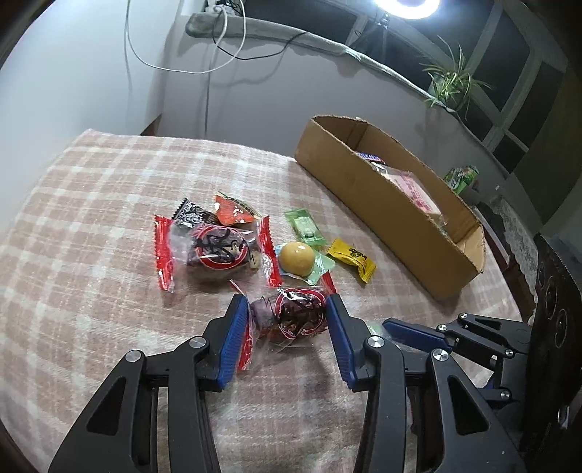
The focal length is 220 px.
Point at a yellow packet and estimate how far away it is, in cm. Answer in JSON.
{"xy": [351, 258], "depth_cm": 18.4}
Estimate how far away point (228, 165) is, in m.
0.224
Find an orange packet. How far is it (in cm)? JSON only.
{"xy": [218, 213], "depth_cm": 15.4}
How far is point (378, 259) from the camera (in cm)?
21.1
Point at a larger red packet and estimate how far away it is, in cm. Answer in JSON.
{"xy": [214, 250], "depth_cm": 12.9}
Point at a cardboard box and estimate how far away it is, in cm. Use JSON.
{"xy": [367, 203], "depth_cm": 21.9}
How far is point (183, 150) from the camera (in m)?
0.219
